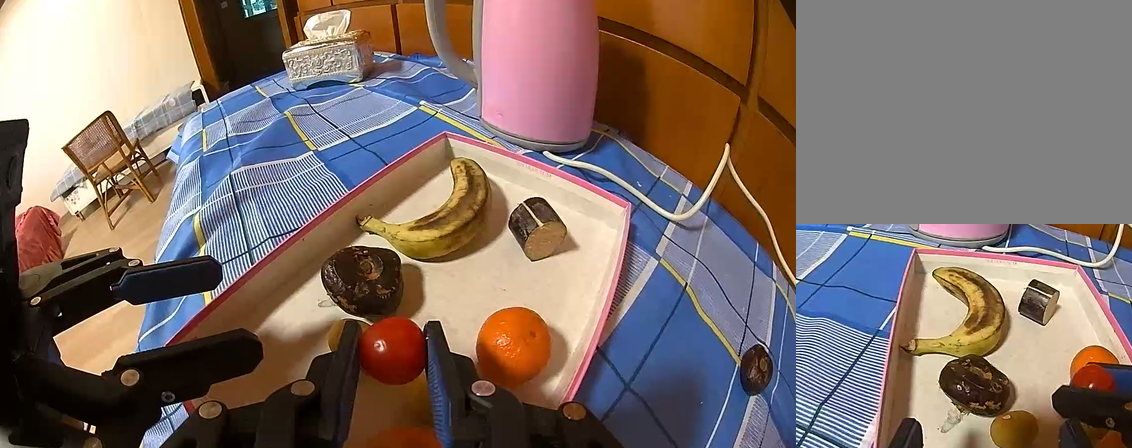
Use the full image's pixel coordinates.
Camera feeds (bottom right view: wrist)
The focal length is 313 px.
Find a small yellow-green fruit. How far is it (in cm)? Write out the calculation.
Pixel: (1013, 430)
Opposite edges: (989, 429), (1038, 432)
Apparent size = sqrt((1038 - 989)^2 + (432 - 429)^2) = 49 px
True size ≈ 3.0 cm
Depth = focal length * true size / apparent size = 313 * 3.0 / 49 = 19.2 cm
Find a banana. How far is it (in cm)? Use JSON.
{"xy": [976, 313], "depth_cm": 25.3}
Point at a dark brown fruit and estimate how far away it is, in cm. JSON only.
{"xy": [975, 385], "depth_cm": 18.3}
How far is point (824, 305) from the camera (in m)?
0.270
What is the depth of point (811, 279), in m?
0.299
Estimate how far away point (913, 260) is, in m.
0.298
